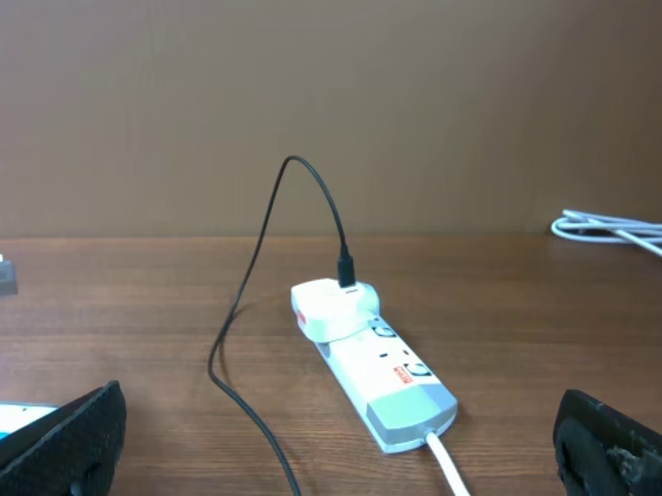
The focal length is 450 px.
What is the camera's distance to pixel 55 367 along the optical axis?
0.393 meters

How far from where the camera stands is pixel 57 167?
616mm

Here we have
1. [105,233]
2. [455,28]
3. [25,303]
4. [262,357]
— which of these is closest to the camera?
[262,357]

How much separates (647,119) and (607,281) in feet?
0.794

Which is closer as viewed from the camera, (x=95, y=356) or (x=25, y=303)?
(x=95, y=356)

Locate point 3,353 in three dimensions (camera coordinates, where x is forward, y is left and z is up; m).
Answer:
(0.412, 0.299, -0.096)

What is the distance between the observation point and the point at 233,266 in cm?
56.3

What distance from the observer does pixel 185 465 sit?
302 millimetres

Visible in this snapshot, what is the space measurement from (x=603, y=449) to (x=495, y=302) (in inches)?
16.72

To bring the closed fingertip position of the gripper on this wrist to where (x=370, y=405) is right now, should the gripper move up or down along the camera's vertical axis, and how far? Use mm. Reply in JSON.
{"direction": "down", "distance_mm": 77}

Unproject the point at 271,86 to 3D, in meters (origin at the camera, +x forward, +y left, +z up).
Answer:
(0.568, 0.076, 0.206)

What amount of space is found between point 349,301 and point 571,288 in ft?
0.942

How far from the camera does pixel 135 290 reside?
513mm

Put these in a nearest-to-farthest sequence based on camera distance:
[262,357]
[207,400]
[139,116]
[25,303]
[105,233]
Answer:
[207,400]
[262,357]
[25,303]
[139,116]
[105,233]

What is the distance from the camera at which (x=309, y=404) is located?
13.80 inches

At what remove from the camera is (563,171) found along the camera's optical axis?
614mm

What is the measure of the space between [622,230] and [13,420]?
2.357 ft

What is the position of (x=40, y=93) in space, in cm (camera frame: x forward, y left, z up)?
(57.3, 37.0, 19.8)

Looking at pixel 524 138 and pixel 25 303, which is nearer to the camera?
pixel 25 303

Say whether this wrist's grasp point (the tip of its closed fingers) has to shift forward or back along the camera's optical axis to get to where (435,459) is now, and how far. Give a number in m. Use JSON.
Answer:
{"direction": "forward", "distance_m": 0.207}

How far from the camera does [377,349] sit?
14.51 inches

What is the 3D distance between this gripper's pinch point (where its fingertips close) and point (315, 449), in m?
0.241

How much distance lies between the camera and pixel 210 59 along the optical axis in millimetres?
555

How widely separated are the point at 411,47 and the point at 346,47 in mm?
80

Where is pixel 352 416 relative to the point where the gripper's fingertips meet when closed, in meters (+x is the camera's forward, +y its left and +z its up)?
(0.243, -0.014, -0.093)

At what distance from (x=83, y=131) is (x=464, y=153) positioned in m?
0.509

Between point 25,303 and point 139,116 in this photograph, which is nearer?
point 25,303
